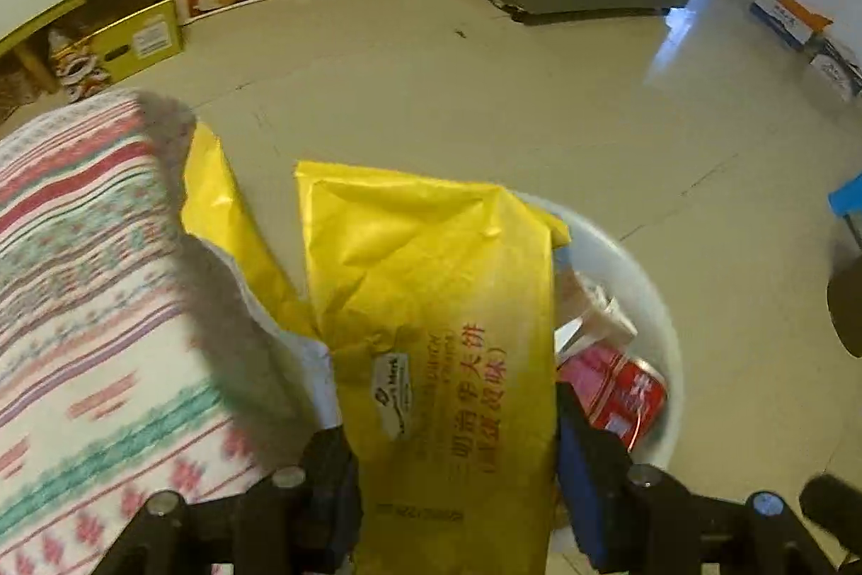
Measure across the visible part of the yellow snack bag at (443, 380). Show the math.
Real span ~ 5.1 cm
Endpoints: (335, 379), (553, 383)
Apparent span = sqrt((553 - 335)**2 + (383 - 379)**2) = 218 px
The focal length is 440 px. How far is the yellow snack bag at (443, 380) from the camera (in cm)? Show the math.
Distance = focal length * real span / apparent span = 440 * 5.1 / 218 = 10.3 cm
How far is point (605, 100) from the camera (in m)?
0.808
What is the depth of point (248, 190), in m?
0.540
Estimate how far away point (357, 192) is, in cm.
9.6
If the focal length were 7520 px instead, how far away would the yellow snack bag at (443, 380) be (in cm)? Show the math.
Distance = focal length * real span / apparent span = 7520 * 5.1 / 218 = 175.9 cm
